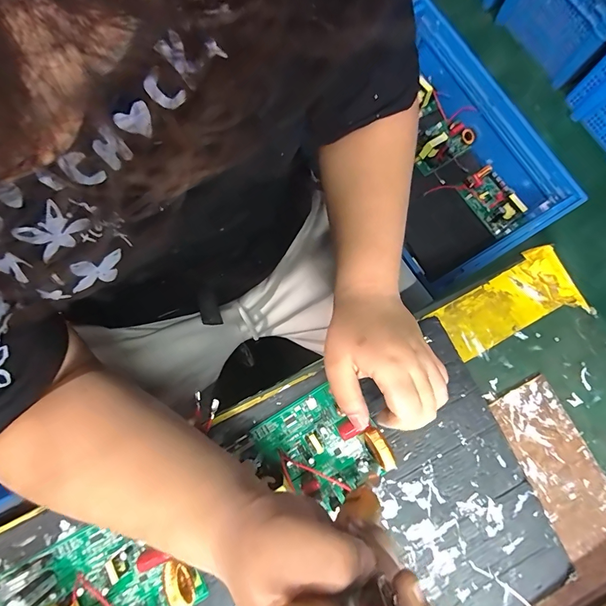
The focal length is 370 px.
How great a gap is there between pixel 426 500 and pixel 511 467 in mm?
85

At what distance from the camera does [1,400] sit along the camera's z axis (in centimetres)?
26.3

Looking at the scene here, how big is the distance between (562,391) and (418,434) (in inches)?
6.16

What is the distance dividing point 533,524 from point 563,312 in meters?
0.20

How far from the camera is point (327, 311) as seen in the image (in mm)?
546

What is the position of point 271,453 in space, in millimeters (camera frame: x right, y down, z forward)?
(-28, 136, 337)

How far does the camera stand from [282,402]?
35.0cm

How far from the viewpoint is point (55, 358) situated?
289 millimetres

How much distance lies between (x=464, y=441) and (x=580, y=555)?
0.14 m

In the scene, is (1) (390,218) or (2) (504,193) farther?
(2) (504,193)

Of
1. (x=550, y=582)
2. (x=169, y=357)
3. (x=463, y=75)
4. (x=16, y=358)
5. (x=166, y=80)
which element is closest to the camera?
(x=166, y=80)

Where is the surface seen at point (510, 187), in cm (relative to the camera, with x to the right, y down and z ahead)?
(47.7, -26.5, 86.3)

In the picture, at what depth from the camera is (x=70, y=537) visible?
12.58 inches

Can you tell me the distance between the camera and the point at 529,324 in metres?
0.38

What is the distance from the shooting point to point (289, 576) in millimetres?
162

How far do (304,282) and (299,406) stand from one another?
0.684ft

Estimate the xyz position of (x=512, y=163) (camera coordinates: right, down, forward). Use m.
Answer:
(0.461, -0.306, 0.824)

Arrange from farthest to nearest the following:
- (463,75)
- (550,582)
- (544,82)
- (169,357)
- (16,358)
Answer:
(544,82)
(463,75)
(169,357)
(550,582)
(16,358)

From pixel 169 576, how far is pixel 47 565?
0.356 ft

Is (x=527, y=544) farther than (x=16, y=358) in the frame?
Yes

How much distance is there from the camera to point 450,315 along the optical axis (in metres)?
0.38

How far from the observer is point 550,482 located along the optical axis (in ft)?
1.14
